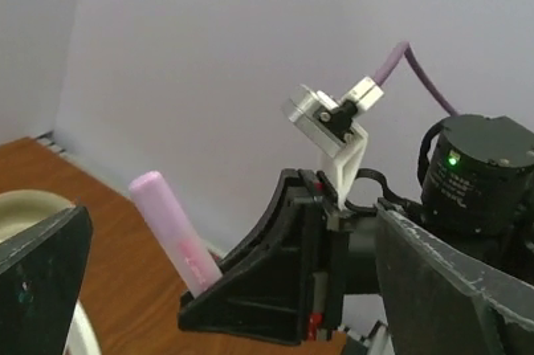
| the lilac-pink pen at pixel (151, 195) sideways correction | left: 5.5 centimeters |
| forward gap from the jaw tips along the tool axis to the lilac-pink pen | 9.9 centimeters |
